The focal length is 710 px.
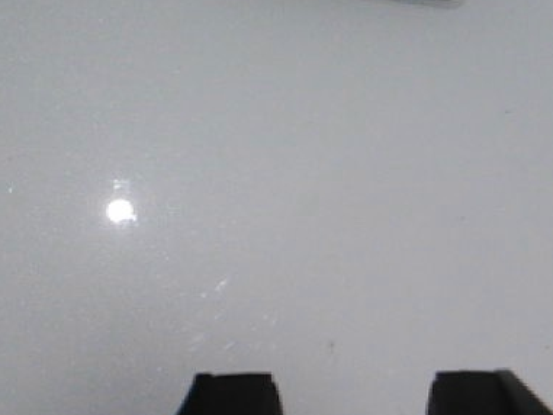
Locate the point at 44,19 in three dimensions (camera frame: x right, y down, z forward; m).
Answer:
(-0.140, -0.114, 0.455)

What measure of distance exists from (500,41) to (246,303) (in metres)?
0.24

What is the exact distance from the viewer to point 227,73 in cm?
43.8

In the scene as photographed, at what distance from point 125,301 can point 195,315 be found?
0.114 ft

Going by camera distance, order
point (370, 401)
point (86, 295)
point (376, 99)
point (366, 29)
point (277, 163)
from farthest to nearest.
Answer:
point (366, 29) → point (376, 99) → point (277, 163) → point (86, 295) → point (370, 401)

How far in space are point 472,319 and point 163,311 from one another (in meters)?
0.15

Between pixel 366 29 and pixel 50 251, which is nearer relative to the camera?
pixel 50 251

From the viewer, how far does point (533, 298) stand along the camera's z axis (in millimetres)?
361

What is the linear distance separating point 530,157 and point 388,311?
0.440ft

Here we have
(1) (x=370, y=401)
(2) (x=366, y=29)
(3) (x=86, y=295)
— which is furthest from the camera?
(2) (x=366, y=29)

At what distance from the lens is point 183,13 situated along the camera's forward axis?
18.20 inches

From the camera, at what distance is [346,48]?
0.45 m

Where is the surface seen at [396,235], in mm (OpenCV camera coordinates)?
(65, 15, 380)

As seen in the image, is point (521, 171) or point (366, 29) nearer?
point (521, 171)

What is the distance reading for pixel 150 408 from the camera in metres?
0.33

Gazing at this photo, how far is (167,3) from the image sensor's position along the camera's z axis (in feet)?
1.53

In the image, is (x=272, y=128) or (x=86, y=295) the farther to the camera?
(x=272, y=128)

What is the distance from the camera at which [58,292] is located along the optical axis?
1.178 feet

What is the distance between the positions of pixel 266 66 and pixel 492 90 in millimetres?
140

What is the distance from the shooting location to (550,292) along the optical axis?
1.191 feet

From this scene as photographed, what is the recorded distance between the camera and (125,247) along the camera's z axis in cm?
37.3

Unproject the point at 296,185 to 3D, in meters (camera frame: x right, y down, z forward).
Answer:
(0.011, -0.012, 0.395)

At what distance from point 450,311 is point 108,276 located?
173 millimetres
